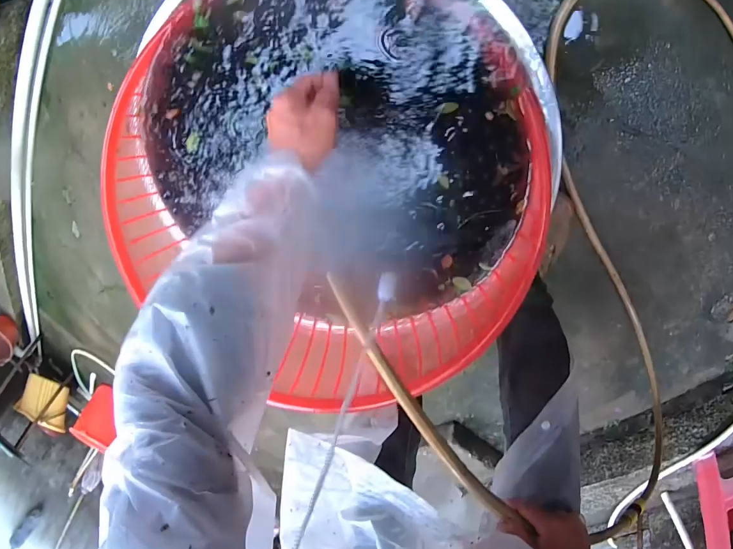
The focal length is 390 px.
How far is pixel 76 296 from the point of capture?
1.327 m

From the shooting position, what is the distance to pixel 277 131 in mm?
355

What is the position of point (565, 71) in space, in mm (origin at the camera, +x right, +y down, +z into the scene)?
(307, -320, 495)

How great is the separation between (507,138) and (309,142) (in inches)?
9.63

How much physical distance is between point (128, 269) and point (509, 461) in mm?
632

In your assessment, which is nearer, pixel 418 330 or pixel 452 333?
pixel 452 333

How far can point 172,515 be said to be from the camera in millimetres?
177

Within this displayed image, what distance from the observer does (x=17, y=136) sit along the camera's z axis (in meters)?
0.826

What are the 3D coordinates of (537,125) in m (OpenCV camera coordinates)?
(0.195, -0.174, 0.399)

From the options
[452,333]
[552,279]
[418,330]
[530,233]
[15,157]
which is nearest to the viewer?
[530,233]

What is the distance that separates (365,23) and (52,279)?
1.677 metres

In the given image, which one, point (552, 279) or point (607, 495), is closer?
point (552, 279)

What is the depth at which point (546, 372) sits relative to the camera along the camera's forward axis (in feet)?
1.743

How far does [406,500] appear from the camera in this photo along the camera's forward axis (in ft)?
1.540

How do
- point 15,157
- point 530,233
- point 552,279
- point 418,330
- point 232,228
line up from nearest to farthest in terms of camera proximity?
point 232,228, point 530,233, point 418,330, point 552,279, point 15,157

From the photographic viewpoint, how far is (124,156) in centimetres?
53.0

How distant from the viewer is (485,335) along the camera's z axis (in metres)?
0.512

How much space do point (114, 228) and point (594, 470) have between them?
129.5 centimetres

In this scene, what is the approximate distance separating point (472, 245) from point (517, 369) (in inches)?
7.87

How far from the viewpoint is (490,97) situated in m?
0.408

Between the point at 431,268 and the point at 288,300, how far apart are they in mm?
296

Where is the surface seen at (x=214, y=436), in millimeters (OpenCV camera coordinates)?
(-109, 114, 249)
